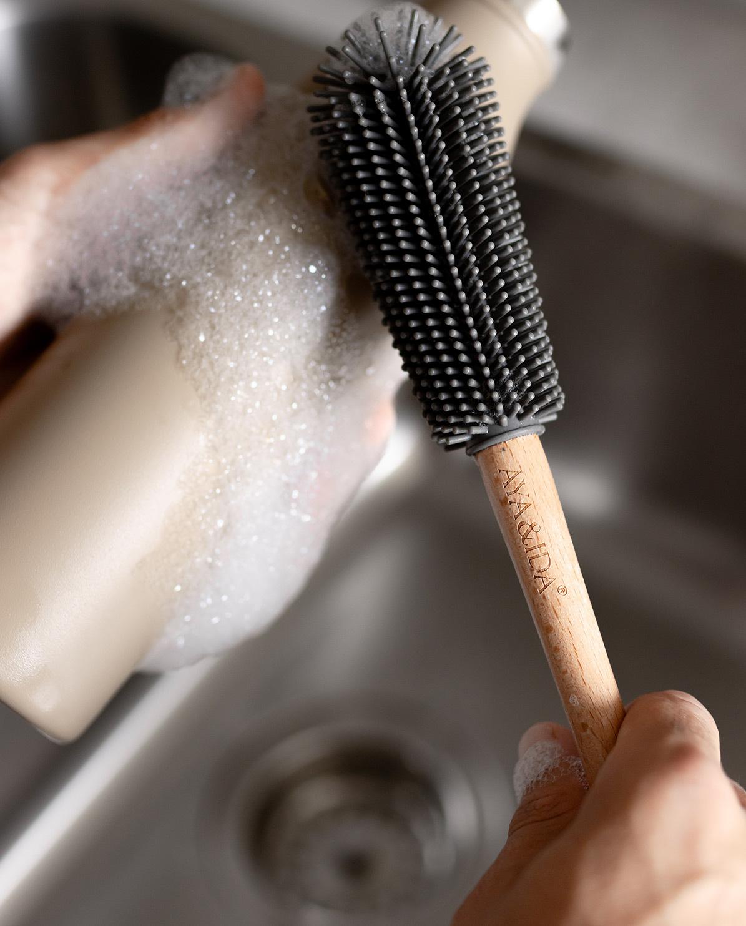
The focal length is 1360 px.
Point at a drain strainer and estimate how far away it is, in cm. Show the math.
Position in the image: (345, 827)
Edge pixels: (208, 823), (480, 832)
Size in the image = √((480 - 208)² + (832 - 823)²) = 272 px
Actual size ≈ 10.9 cm
Depth = focal length × actual size / size in the image = 1360 × 10.9 / 272 = 54.5 cm
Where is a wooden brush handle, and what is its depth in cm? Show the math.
Position in the image: (554, 590)
Edge pixels: (509, 440), (595, 776)
Size in the image = √((595 - 509)² + (776 - 440)²) = 347 px
Actual size ≈ 9.9 cm
Depth = focal length × actual size / size in the image = 1360 × 9.9 / 347 = 38.8 cm
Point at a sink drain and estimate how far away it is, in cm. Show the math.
Position in the image: (354, 832)
Edge pixels: (249, 834), (447, 832)
Size in the image = √((447 - 249)² + (834 - 832)²) = 198 px
Actual size ≈ 7.9 cm
Depth = focal length × actual size / size in the image = 1360 × 7.9 / 198 = 54.3 cm
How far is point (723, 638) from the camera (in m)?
0.570
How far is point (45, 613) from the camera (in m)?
0.390
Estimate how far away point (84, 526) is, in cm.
39.5
